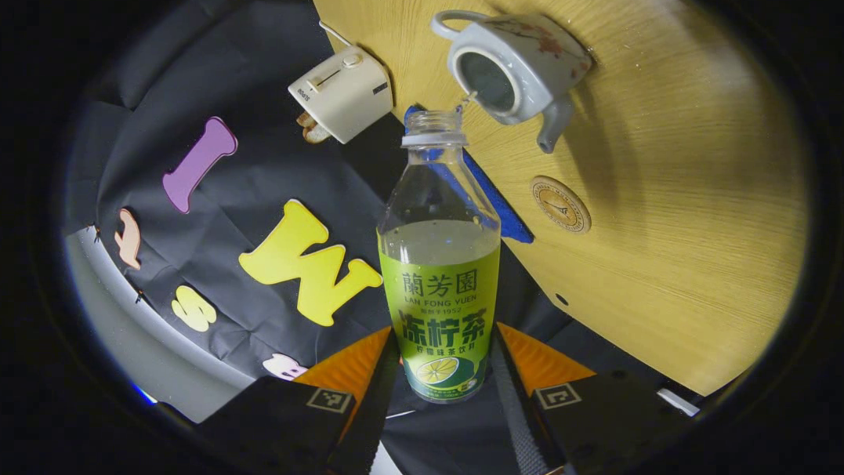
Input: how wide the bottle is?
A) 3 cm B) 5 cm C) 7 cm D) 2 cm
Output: B) 5 cm
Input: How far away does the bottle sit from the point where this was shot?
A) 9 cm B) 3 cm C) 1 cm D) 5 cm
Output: A) 9 cm
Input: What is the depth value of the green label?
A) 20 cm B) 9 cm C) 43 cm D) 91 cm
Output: B) 9 cm
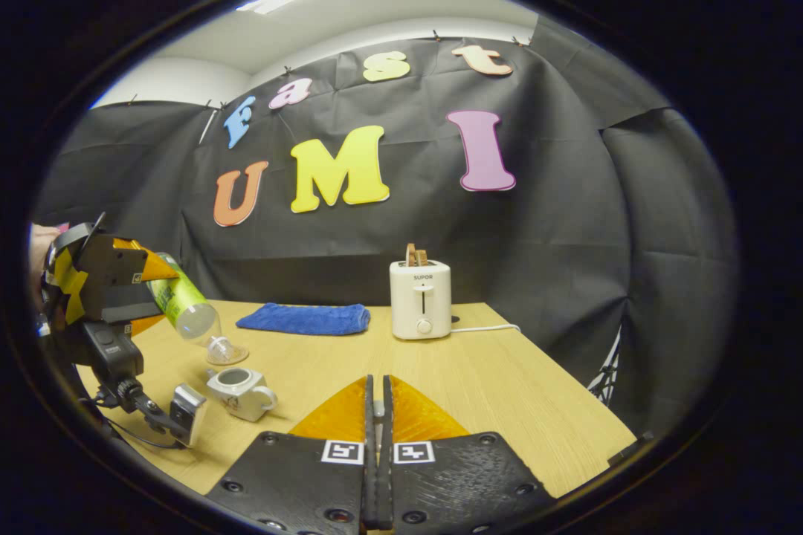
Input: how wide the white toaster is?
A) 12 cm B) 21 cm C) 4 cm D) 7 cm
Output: A) 12 cm
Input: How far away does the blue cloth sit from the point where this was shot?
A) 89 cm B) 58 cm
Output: B) 58 cm
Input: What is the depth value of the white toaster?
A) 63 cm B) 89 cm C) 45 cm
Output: C) 45 cm
